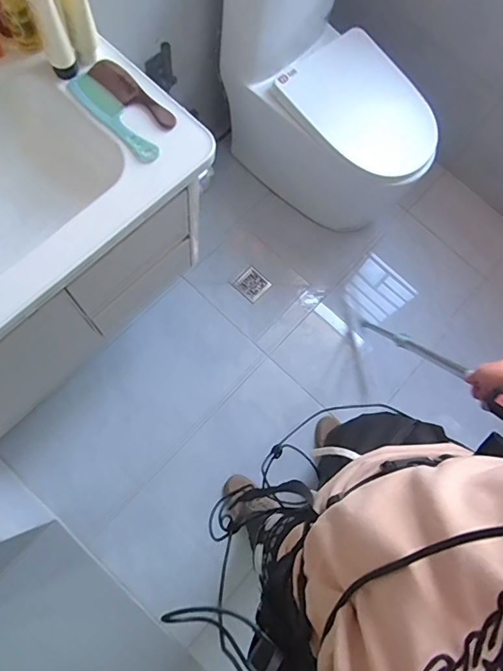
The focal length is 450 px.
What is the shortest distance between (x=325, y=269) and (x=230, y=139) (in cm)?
59.0

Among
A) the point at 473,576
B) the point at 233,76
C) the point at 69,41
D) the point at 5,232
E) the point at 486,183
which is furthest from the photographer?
the point at 486,183

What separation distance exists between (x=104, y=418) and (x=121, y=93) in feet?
3.395

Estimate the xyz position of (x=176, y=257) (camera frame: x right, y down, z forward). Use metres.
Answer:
(-0.265, -0.276, 1.584)

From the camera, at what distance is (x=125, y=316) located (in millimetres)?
1547

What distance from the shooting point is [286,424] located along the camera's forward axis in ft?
5.091

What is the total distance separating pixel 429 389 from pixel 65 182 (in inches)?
49.90

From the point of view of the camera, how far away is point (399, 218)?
1.759 metres

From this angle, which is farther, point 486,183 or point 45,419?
point 486,183

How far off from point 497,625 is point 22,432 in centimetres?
143.0

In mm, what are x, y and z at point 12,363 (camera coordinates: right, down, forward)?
(-751, 87, 1410)

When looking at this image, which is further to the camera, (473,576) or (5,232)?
(5,232)

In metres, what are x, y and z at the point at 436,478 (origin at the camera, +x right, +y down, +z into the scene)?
(0.166, 0.128, 0.403)

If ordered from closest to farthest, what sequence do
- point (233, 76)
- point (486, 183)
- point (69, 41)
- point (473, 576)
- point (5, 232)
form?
1. point (473, 576)
2. point (69, 41)
3. point (5, 232)
4. point (233, 76)
5. point (486, 183)

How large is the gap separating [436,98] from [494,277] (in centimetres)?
72.4

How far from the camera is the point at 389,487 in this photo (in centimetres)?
43.8

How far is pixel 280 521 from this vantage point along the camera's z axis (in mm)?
654

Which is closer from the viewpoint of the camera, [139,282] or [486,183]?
[139,282]

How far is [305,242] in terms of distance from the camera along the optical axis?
169.4 centimetres

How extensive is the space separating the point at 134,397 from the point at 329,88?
125.3 cm

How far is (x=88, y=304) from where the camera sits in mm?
1503

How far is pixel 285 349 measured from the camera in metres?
1.575

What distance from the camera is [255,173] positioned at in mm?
1727
